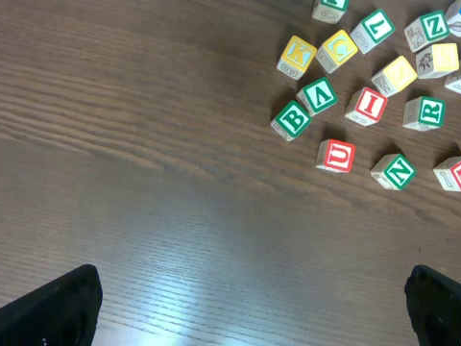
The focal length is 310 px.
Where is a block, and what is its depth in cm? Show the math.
Location: (397, 76)
Edge pixels: (386, 66), (402, 88)
Span in pixels = √((402 - 386)² + (88 - 66)²) = 27 px
Physical span ≈ 3.1 cm
Distance = focal length × physical span / span in pixels = 310 × 3.1 / 27 = 35.6 cm
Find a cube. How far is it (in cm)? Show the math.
Location: (374, 30)
Edge pixels: (363, 19), (381, 42)
Span in pixels = √((381 - 363)² + (42 - 19)²) = 29 px
Physical span ≈ 3.1 cm
Distance = focal length × physical span / span in pixels = 310 × 3.1 / 29 = 33.1 cm
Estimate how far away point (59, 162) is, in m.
0.335
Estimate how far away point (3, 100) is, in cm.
33.1
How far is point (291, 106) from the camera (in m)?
0.328
